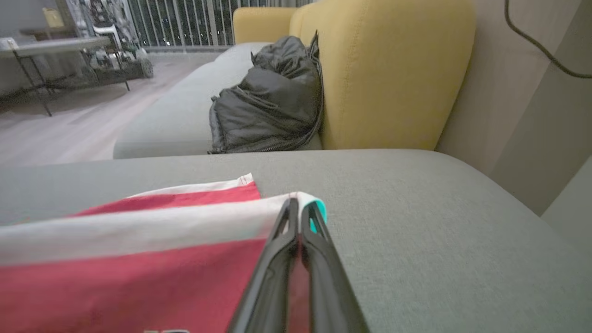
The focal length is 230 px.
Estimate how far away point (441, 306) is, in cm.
20.9
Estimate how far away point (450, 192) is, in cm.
35.8
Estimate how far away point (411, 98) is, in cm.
52.4
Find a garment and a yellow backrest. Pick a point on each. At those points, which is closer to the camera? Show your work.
Garment: at (266, 111), depth ≈ 56.2 cm
Yellow backrest: at (395, 43), depth ≈ 46.8 cm
Comparison: 46.8 < 56.2
Answer: yellow backrest
